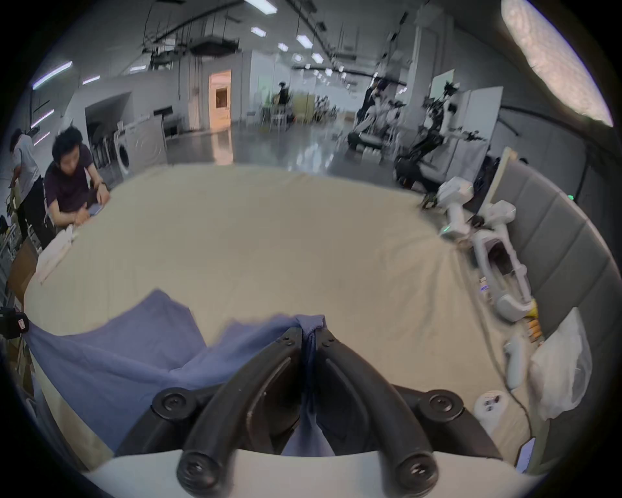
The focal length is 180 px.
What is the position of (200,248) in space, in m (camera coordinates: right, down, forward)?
(-0.243, -0.002, 0.358)

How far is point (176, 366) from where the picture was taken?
0.184 meters

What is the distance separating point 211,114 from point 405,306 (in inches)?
300.52

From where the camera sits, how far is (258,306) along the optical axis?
28.1cm

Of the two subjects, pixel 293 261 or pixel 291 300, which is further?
pixel 293 261

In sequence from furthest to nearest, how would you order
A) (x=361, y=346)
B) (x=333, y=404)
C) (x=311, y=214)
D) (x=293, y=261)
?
(x=311, y=214) → (x=293, y=261) → (x=361, y=346) → (x=333, y=404)

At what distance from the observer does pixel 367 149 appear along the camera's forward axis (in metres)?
2.778

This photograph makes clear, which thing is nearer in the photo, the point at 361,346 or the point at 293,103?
the point at 361,346

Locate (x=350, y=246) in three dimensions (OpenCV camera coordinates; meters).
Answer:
(0.087, -0.006, 0.408)

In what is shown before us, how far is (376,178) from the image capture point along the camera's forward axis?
2219 mm

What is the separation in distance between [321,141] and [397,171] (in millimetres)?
2335

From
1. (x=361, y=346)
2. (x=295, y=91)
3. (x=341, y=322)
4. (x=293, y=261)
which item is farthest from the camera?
(x=295, y=91)

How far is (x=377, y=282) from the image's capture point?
1.114ft

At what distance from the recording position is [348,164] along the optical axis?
2523 millimetres

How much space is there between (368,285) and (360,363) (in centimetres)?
27.9

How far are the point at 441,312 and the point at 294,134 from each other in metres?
5.024

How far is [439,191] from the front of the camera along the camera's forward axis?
546 millimetres

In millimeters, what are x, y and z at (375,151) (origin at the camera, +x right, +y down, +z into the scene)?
(1105, -1663, 2740)

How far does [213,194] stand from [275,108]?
6.087m

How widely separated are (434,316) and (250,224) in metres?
0.455

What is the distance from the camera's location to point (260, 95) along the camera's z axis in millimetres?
4529

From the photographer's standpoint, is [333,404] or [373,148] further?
[373,148]

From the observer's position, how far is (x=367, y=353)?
239 mm
